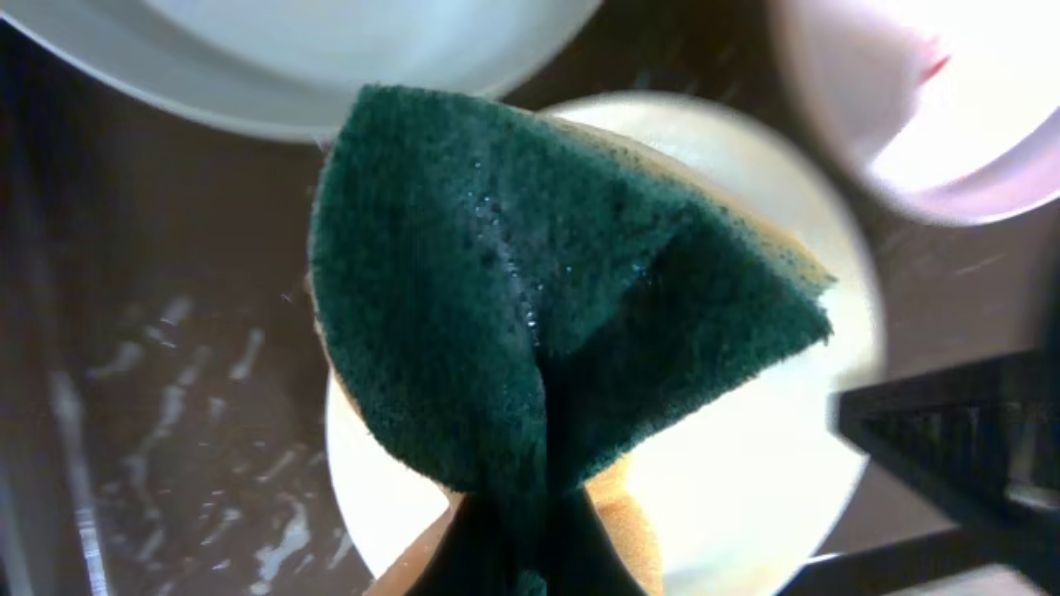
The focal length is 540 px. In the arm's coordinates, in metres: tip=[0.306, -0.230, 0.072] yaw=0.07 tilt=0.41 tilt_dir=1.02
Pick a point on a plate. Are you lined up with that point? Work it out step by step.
Plate: pixel (746, 474)
Where the gripper would land: (468, 371)
Offset right in the image ≈ 0.105 m
Offset up in the image ≈ -0.045 m
Image right, in the arm's axes = (cos(yaw), sin(yaw)) = (cos(0.07), sin(0.07)) = (0.998, 0.070)
Image up, in the arm's axes = (-sin(yaw), cos(yaw)) = (-0.070, 0.998)
Move = offset right · image right + offset up · image up = 0.105 · (0.998, 0.070) + (-0.045) · (-0.070, 0.998) = (0.108, -0.038) m
New position = tip + move = (0.306, -0.230) + (0.108, -0.038) = (0.414, -0.268) m
Length of the move = √(0.108² + (-0.038)²) = 0.114 m
Lined up (within 0.02 m)? 0.114 ≥ 0.02, so no
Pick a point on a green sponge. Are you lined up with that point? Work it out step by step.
Green sponge: pixel (557, 298)
Where the gripper would land: (468, 371)
Offset right in the image ≈ 0.003 m
Offset up in the image ≈ 0.036 m
Image right, in the arm's axes = (cos(yaw), sin(yaw)) = (cos(0.07), sin(0.07)) = (0.998, 0.070)
Image up, in the arm's axes = (-sin(yaw), cos(yaw)) = (-0.070, 0.998)
Move = offset right · image right + offset up · image up = 0.003 · (0.998, 0.070) + 0.036 · (-0.070, 0.998) = (0.000, 0.036) m
New position = tip + move = (0.306, -0.230) + (0.000, 0.036) = (0.306, -0.194) m
Length of the move = √(0.000² + 0.036²) = 0.036 m
Lined up (within 0.02 m)? 0.036 ≥ 0.02, so no
